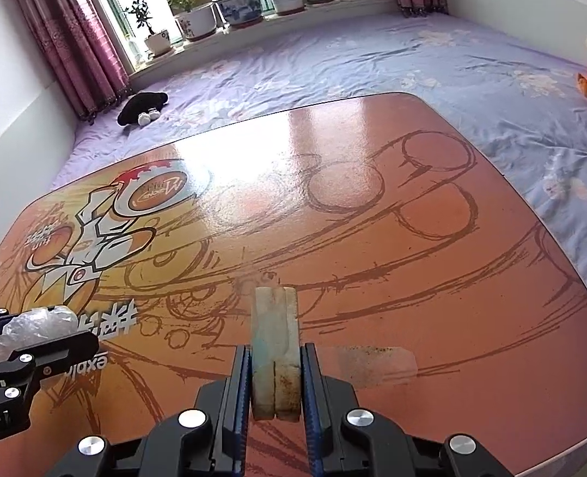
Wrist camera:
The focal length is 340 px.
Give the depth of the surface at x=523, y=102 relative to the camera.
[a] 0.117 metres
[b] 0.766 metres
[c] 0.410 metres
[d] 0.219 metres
b
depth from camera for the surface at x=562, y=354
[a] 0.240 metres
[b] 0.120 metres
b
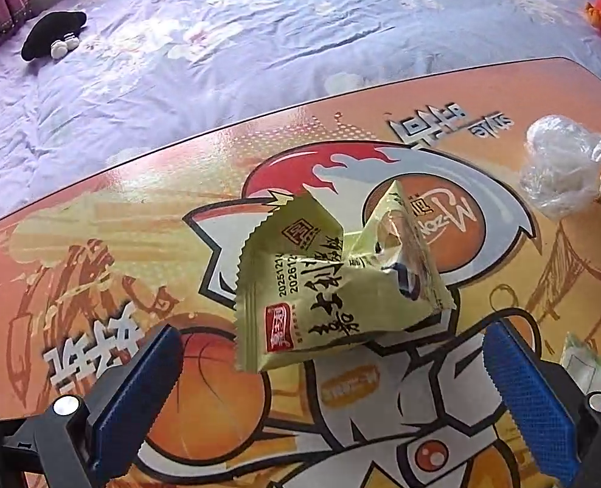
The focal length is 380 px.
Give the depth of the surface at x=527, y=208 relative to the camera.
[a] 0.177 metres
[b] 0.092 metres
a
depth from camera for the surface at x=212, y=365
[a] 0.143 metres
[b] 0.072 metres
a
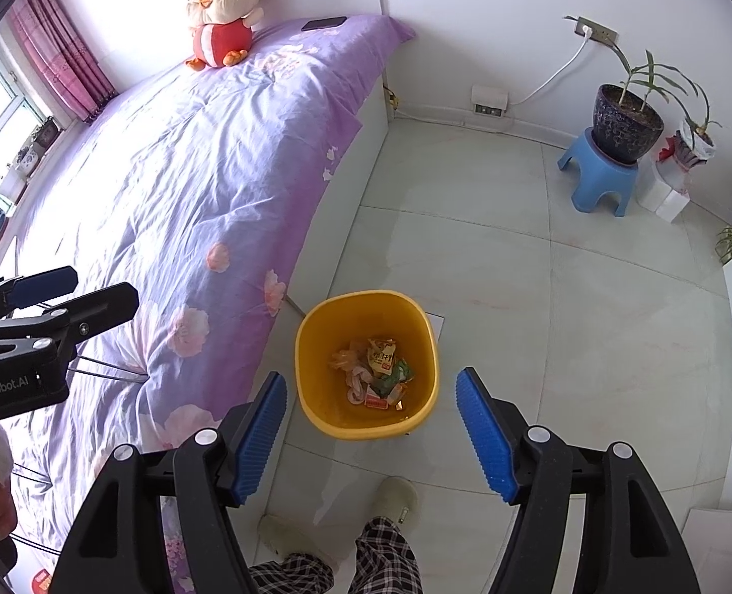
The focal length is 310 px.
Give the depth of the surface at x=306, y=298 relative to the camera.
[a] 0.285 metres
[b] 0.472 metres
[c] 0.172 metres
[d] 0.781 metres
d
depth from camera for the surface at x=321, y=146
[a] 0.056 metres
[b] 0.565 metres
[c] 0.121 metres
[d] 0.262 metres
b
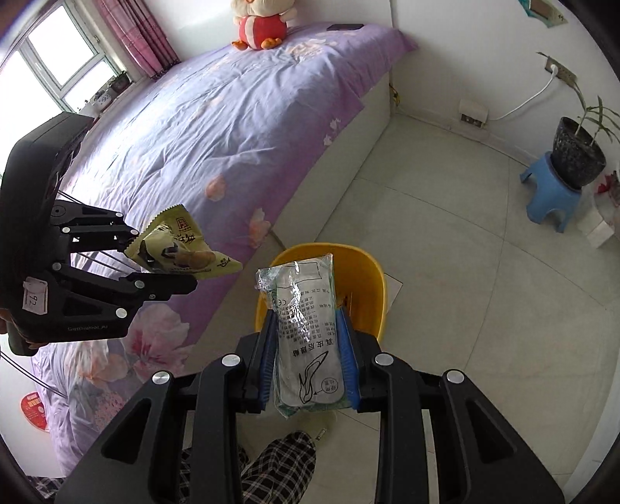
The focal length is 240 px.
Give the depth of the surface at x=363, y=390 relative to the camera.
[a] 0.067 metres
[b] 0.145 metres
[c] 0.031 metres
a
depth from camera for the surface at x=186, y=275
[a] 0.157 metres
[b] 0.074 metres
a
